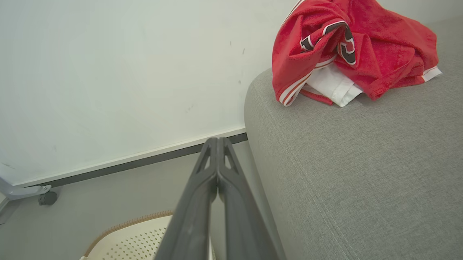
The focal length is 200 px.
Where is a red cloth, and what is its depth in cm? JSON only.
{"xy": [340, 28], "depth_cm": 23.2}
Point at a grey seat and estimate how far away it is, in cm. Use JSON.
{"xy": [372, 164], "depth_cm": 21.0}
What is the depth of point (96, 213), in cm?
71.8
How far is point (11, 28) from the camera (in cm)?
51.4
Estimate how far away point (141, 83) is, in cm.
63.7
